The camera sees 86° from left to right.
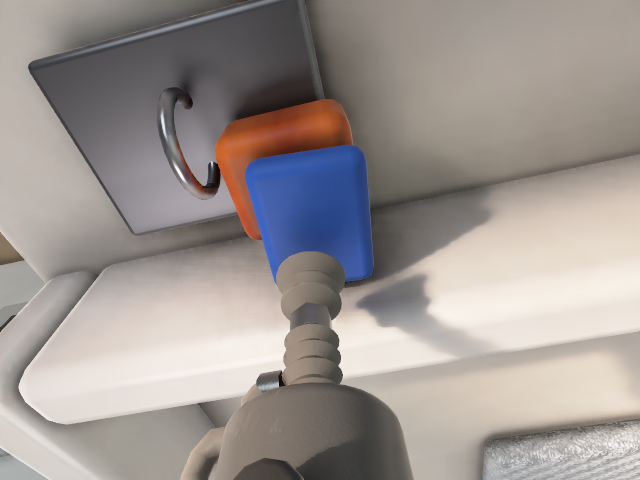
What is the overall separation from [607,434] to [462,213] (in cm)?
33.5

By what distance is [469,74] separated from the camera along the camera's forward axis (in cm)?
17.0

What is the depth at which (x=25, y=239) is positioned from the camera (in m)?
0.214

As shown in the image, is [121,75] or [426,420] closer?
[121,75]

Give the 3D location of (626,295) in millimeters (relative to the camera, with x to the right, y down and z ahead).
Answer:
(118, 21, 133)

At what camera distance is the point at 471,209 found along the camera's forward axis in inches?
7.34

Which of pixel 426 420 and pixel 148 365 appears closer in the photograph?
pixel 148 365

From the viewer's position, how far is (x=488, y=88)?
17.3 centimetres

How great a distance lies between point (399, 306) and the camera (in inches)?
5.62

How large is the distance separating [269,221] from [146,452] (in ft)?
0.705

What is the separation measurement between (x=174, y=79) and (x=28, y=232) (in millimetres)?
148

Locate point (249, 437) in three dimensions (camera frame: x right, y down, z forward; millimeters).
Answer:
(-13, 36, 62)

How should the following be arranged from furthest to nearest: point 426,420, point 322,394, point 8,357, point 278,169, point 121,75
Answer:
1. point 426,420
2. point 8,357
3. point 121,75
4. point 278,169
5. point 322,394

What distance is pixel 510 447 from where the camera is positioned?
352 mm

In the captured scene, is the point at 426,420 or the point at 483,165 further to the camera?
the point at 426,420

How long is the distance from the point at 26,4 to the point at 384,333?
20.8cm

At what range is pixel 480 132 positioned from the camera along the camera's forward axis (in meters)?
0.186

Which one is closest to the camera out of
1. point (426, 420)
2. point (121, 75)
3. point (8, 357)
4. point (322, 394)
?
point (322, 394)

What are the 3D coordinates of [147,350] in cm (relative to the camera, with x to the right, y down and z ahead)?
(-7.7, 5.0, 15.4)

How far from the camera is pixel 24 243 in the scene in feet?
0.708

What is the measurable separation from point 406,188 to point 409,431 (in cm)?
28.0

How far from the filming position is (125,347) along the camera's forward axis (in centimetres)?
15.8

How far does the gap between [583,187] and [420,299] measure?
0.381ft
